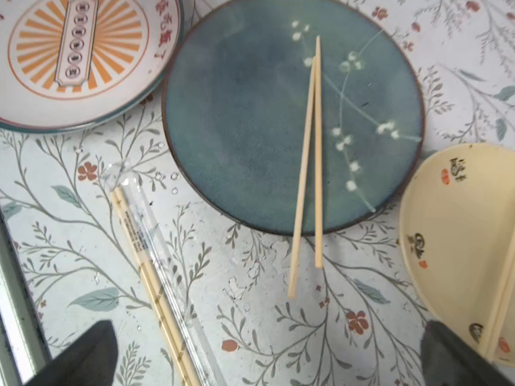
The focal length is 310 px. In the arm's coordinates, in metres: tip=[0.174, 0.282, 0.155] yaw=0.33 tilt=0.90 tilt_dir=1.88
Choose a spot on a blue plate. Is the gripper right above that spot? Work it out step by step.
Blue plate: at (234, 103)
Spot straight below the gripper: (265, 328)
Error right in the image ≈ -0.030 m
Error up in the image ≈ 0.165 m
Image right, in the arm's axes = (cos(yaw), sin(yaw)) = (cos(0.33), sin(0.33)) = (0.946, 0.324)
Image up, in the arm's axes = (-sin(yaw), cos(yaw)) = (-0.324, 0.946)
Move = error right · image right + error up · image up = -0.030 · (0.946, 0.324) + 0.165 · (-0.324, 0.946) = (-0.082, 0.146) m
Target = tip + move = (0.174, 0.282) + (-0.082, 0.146) = (0.092, 0.428) m
Distance to move = √((-0.082)² + 0.146²) = 0.167 m
Lined up (within 0.02 m)? 0.167 ≥ 0.02, so no
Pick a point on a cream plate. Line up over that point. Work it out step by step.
Cream plate: at (65, 29)
Spot straight below the gripper: (265, 328)
Error right in the image ≈ -0.194 m
Error up in the image ≈ 0.236 m
Image right, in the arm's axes = (cos(yaw), sin(yaw)) = (cos(0.33), sin(0.33)) = (0.946, 0.324)
Image up, in the arm's axes = (-sin(yaw), cos(yaw)) = (-0.324, 0.946)
Move = error right · image right + error up · image up = -0.194 · (0.946, 0.324) + 0.236 · (-0.324, 0.946) = (-0.260, 0.160) m
Target = tip + move = (0.174, 0.282) + (-0.260, 0.160) = (-0.086, 0.442) m
Distance to move = √((-0.260)² + 0.160²) = 0.305 m
Lined up before the move (within 0.02 m)? 0.305 ≥ 0.02, so no
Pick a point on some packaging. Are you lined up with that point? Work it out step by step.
Packaging: at (119, 178)
Spot straight below the gripper: (265, 328)
Error right in the image ≈ -0.121 m
Error up in the image ≈ 0.101 m
Image right, in the arm's axes = (cos(yaw), sin(yaw)) = (cos(0.33), sin(0.33)) = (0.946, 0.324)
Image up, in the arm's axes = (-sin(yaw), cos(yaw)) = (-0.324, 0.946)
Move = error right · image right + error up · image up = -0.121 · (0.946, 0.324) + 0.101 · (-0.324, 0.946) = (-0.147, 0.056) m
Target = tip + move = (0.174, 0.282) + (-0.147, 0.056) = (0.027, 0.338) m
Distance to move = √((-0.147)² + 0.056²) = 0.157 m
Lined up (within 0.02 m)? 0.157 ≥ 0.02, so no
